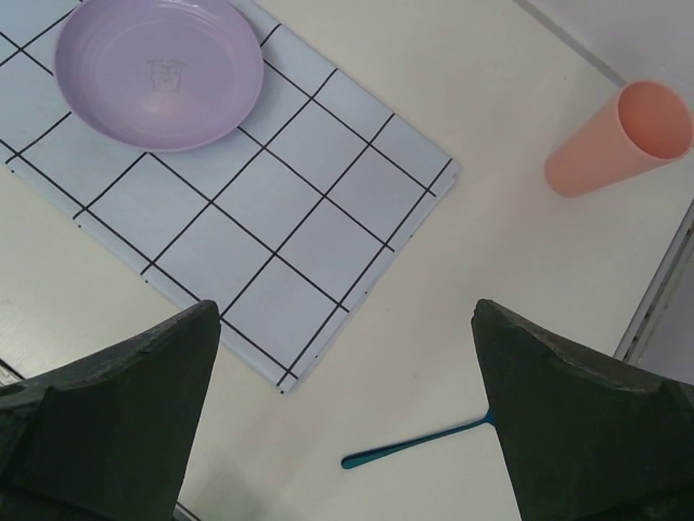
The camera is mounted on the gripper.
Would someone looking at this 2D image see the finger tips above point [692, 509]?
yes

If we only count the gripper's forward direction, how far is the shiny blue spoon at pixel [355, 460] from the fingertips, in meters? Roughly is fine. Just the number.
0.02

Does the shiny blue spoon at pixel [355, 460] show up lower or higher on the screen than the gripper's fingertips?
lower

